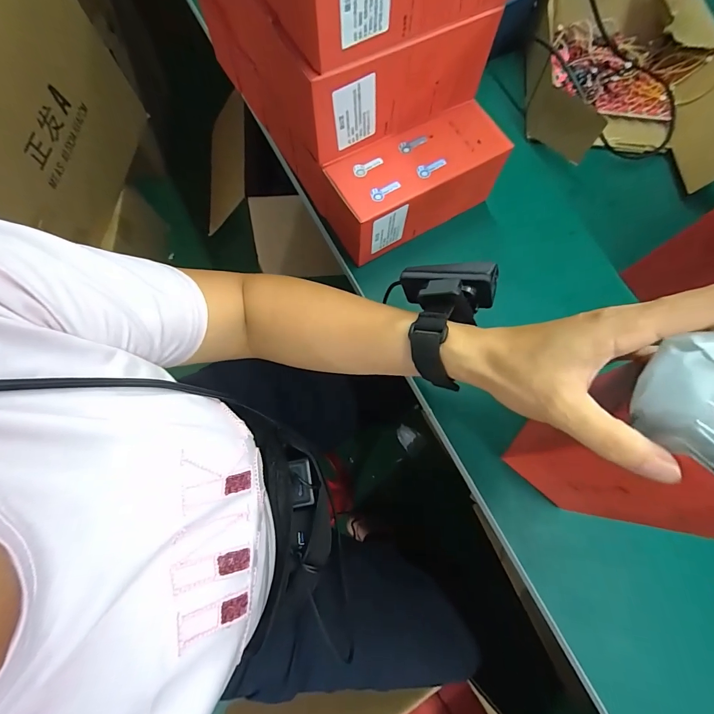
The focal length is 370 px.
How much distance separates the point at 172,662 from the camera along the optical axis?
0.19m

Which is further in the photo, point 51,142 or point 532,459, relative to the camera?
point 51,142

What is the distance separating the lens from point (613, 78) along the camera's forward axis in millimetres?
475

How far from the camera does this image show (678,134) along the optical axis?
1.500 ft

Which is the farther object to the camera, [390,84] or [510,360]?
[390,84]

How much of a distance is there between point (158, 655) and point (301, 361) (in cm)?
22.5

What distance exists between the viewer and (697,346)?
183 mm

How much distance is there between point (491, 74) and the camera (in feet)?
1.68

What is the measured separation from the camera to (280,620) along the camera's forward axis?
439 mm

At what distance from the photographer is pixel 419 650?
50.7cm

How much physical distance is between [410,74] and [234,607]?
433 millimetres

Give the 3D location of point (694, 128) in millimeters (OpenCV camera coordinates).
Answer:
(406, -275, 444)

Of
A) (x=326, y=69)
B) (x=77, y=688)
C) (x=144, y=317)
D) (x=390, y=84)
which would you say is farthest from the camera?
(x=390, y=84)

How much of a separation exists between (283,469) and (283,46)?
1.325 feet

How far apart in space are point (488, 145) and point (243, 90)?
1.020 ft

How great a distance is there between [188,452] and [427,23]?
0.36 metres

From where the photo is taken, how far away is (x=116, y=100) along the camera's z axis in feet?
2.52

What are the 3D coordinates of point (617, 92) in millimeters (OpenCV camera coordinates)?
(338, -343, 479)

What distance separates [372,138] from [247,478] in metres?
0.33

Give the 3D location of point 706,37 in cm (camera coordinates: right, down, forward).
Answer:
(40.7, -37.1, 42.9)

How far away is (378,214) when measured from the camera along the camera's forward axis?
13.96 inches

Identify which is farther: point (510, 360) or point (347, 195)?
point (347, 195)

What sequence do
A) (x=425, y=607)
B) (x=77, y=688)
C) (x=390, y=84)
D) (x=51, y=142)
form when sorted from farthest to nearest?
1. (x=51, y=142)
2. (x=425, y=607)
3. (x=390, y=84)
4. (x=77, y=688)
